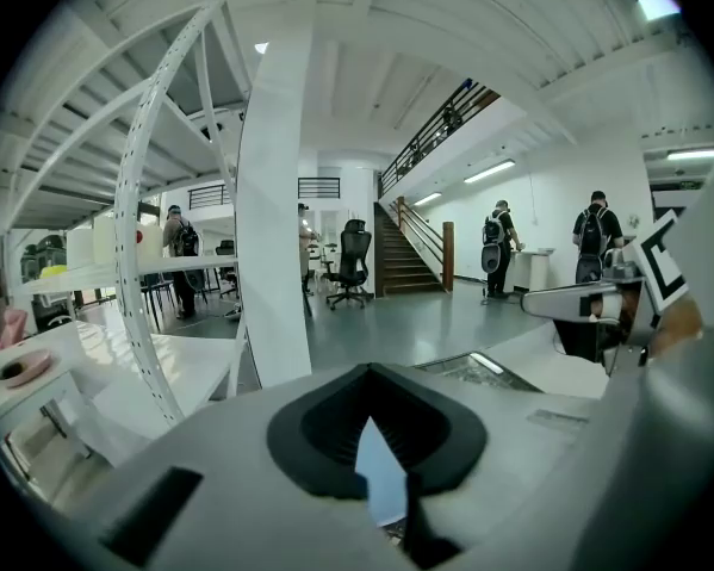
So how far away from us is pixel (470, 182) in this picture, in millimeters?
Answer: 3446
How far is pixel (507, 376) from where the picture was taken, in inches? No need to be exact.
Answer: 16
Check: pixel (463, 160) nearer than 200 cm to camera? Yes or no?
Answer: no
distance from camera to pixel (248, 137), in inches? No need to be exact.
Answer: 21
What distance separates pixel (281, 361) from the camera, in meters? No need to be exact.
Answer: 0.73
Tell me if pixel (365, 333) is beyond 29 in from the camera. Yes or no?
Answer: yes
